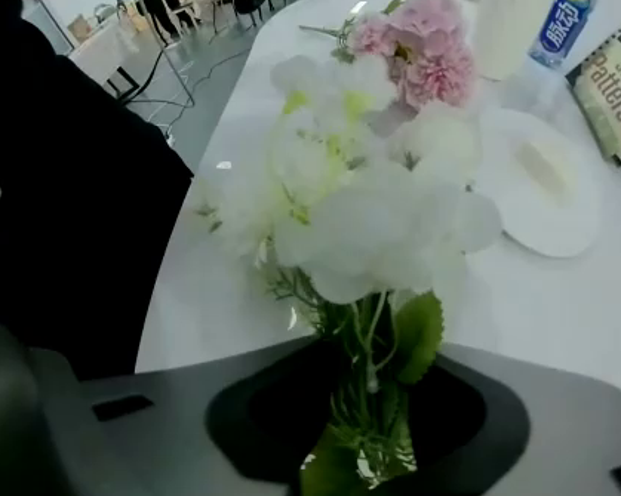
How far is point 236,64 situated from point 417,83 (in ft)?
6.861

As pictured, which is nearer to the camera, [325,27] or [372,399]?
[372,399]

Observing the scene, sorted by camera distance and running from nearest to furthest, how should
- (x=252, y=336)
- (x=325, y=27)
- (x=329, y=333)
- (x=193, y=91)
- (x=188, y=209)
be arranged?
(x=329, y=333) < (x=252, y=336) < (x=188, y=209) < (x=325, y=27) < (x=193, y=91)

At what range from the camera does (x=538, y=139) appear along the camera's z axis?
0.127 meters

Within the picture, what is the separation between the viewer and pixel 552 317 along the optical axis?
0.335 feet

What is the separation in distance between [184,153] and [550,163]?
5.442 feet

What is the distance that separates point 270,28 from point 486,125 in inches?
14.83

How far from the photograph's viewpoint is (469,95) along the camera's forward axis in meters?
0.125

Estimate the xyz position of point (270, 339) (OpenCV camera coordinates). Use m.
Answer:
(-0.029, 0.062, 0.152)

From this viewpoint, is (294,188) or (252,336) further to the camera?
(252,336)

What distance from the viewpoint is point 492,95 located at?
160 millimetres

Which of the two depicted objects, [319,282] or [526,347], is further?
[526,347]

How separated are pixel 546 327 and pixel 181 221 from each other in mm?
310

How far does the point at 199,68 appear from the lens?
5.276ft

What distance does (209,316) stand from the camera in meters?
0.166

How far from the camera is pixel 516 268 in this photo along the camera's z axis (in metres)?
0.119

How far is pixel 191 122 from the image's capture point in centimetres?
139.3

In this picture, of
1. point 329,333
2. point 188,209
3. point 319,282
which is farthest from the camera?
point 188,209

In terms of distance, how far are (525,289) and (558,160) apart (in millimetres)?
139

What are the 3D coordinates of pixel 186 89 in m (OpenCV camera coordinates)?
(-1.098, -1.242, 1.533)

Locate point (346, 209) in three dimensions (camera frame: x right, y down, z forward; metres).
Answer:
(0.011, -0.012, 0.067)

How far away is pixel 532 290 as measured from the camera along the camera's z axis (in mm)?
112

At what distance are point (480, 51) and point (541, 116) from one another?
0.109 meters
